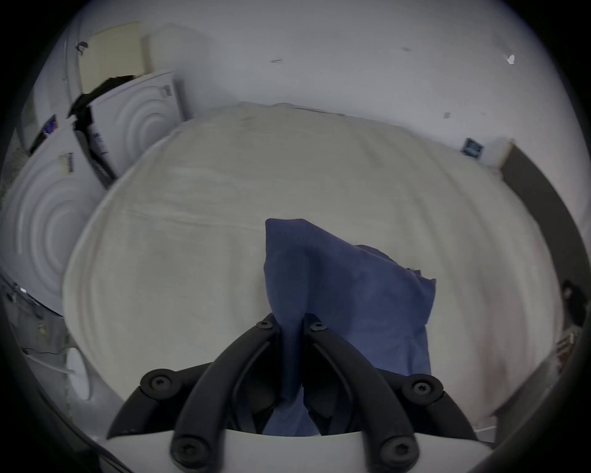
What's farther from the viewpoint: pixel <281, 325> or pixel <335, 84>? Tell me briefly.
I think pixel <335, 84>.
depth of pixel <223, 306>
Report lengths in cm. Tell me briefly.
Roughly 19.4 cm from the viewpoint.
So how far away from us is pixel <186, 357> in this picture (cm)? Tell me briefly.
It's about 15.1 cm away.
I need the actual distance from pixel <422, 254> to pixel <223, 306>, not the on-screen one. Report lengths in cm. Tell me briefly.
Straight line: 30.9 cm.
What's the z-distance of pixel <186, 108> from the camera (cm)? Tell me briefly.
Depth: 81.7 cm.
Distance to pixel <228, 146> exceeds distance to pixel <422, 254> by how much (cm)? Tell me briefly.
It's 17.7 cm farther away.
